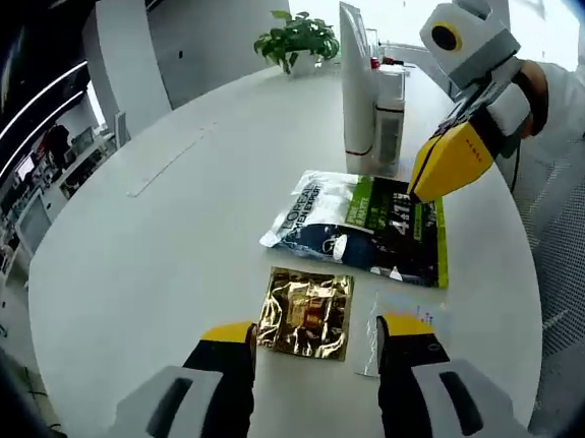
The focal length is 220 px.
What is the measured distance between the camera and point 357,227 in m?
0.181

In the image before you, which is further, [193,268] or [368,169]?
[368,169]

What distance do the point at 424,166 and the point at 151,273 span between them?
259 millimetres

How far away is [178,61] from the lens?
88.44 inches

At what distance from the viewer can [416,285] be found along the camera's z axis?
13.7 centimetres

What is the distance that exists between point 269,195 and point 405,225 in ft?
0.479

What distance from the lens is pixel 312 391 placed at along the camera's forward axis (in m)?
0.103

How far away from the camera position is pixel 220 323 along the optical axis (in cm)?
14.6

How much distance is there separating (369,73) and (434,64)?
2295 millimetres

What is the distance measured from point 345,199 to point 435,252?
10.0 centimetres

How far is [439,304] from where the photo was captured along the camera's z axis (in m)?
0.122

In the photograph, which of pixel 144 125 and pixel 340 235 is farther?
pixel 144 125

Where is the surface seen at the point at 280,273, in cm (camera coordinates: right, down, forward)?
(-1.0, 4.4, 16.8)

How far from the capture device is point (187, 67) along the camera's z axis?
2317 millimetres

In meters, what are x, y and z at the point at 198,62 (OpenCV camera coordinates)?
(-1.380, -2.200, 2.240)

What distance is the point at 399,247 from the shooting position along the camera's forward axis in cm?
16.1

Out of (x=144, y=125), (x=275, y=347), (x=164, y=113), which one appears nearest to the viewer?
(x=275, y=347)

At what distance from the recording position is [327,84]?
1.976 ft

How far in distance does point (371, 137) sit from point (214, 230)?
0.189 metres

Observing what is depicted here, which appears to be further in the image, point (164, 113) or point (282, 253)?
point (164, 113)

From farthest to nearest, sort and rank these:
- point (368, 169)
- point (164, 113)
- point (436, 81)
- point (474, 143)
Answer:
point (164, 113) → point (436, 81) → point (368, 169) → point (474, 143)

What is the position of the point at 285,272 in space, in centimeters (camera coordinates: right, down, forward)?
(-0.6, 4.3, 16.7)

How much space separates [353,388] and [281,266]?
0.359ft
